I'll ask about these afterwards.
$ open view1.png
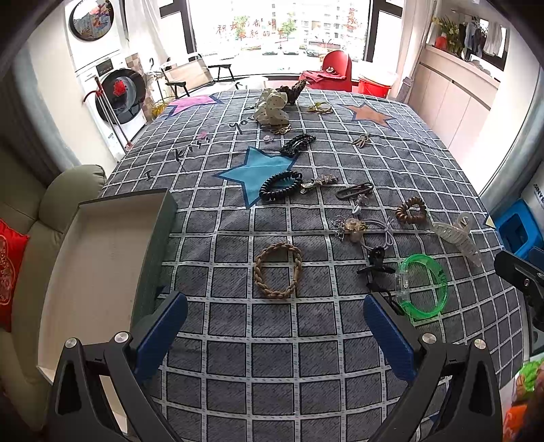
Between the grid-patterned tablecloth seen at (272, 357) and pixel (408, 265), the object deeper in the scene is pixel (408, 265).
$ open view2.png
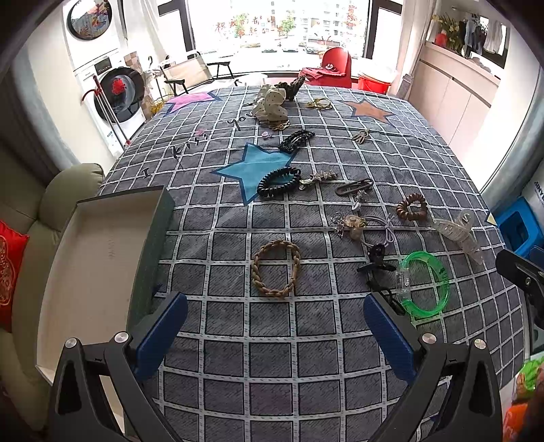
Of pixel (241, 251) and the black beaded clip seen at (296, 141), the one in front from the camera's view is pixel (241, 251).
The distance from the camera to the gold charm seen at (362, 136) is 332 mm.
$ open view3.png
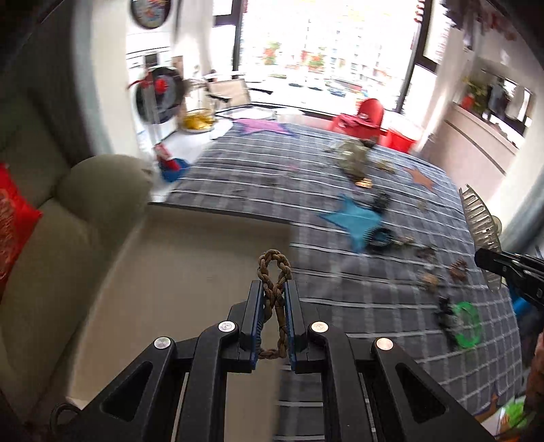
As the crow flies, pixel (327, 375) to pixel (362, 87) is 2383 mm.
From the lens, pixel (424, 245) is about 305 mm away.
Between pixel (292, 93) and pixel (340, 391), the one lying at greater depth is pixel (292, 93).
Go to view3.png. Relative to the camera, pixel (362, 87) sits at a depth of 1637 mm.
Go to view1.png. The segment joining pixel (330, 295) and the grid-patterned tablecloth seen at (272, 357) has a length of 82 mm.
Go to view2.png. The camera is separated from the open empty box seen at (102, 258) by 212 mm.
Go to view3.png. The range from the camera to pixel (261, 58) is 1556 mm.
